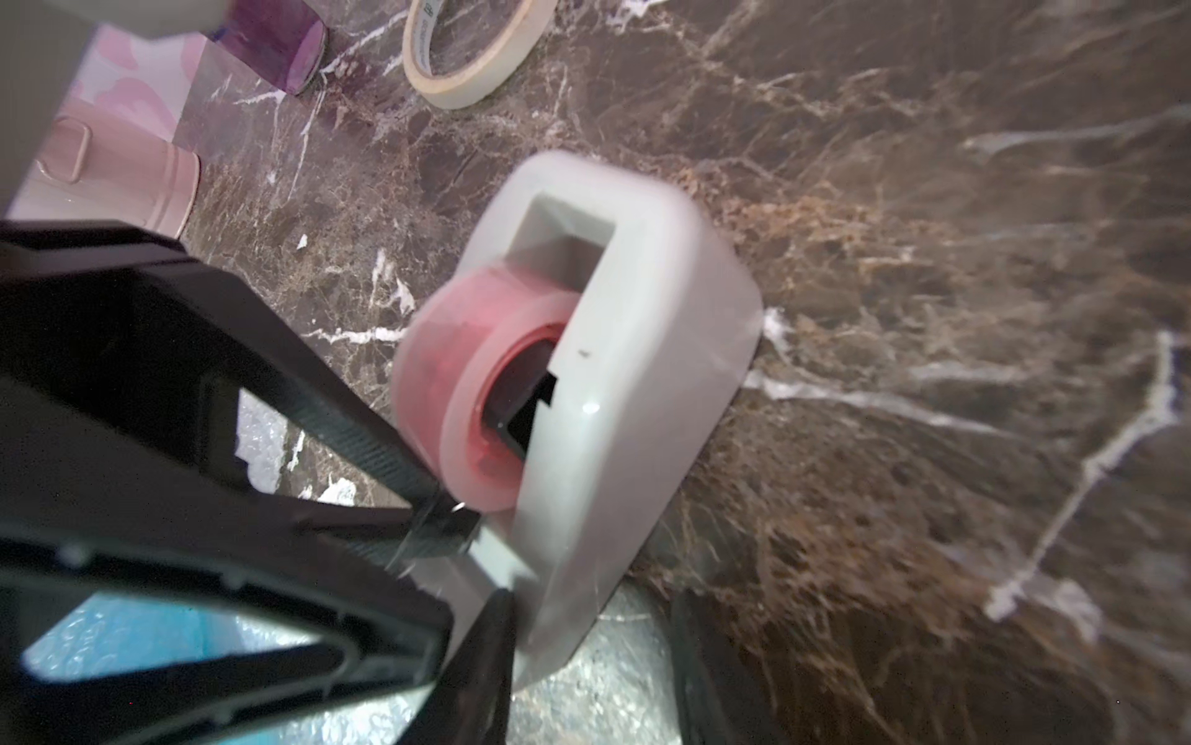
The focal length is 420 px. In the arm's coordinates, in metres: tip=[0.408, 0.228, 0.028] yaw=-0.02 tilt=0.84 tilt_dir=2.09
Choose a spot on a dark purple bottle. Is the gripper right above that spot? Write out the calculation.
Dark purple bottle: pixel (270, 32)
Going straight down, the gripper lands at: (620, 597)
Gap right in the image ~ -0.225 m
Gap up in the image ~ 0.277 m
Image right, in the arm's axes = (cos(yaw), sin(yaw)) = (cos(-0.02), sin(-0.02)) = (1.000, -0.020)
Image up, in the arm's axes = (-sin(yaw), cos(yaw)) = (0.020, 1.000)
Move = gap right * image right + gap up * image up = -0.225 * (1.000, -0.020) + 0.277 * (0.020, 1.000) = (-0.219, 0.282) m
Target = tip + move = (0.408, 0.228) + (-0.219, 0.282) = (0.189, 0.510) m
Distance to move = sqrt((-0.219)**2 + 0.282**2) = 0.357 m
Lined up (within 0.02 m)? 0.357 >= 0.02, so no
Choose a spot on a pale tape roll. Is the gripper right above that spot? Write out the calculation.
Pale tape roll: pixel (453, 91)
Going straight down, the gripper lands at: (620, 597)
Gap right in the image ~ -0.076 m
Gap up in the image ~ 0.179 m
Image right, in the arm's axes = (cos(yaw), sin(yaw)) = (cos(-0.02), sin(-0.02)) = (1.000, -0.020)
Image up, in the arm's axes = (-sin(yaw), cos(yaw)) = (0.020, 1.000)
Move = gap right * image right + gap up * image up = -0.076 * (1.000, -0.020) + 0.179 * (0.020, 1.000) = (-0.072, 0.181) m
Target = tip + move = (0.408, 0.228) + (-0.072, 0.181) = (0.336, 0.409) m
Distance to move = sqrt((-0.072)**2 + 0.181**2) = 0.195 m
Lined up (within 0.02 m)? 0.195 >= 0.02, so no
